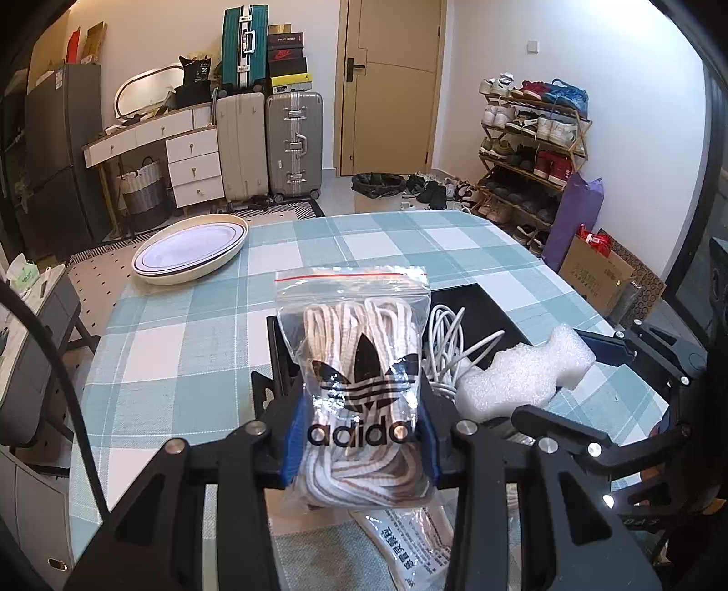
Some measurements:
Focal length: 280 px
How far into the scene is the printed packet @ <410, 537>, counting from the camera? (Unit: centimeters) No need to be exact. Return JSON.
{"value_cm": 13}
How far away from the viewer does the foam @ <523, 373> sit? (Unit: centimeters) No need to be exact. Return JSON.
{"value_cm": 13}
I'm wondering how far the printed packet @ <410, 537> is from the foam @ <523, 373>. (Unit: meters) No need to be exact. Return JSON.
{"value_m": 0.13}
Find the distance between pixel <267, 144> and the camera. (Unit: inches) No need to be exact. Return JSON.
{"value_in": 58}
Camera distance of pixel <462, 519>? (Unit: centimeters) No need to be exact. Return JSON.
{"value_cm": 5}
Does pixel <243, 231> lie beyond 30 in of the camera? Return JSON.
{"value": false}
